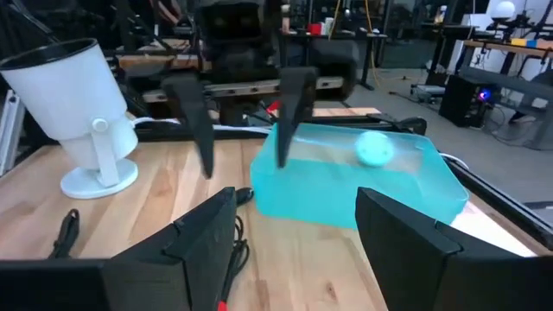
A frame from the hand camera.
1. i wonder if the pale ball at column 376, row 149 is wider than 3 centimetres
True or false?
True.
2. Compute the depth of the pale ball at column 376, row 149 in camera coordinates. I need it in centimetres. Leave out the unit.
48.1
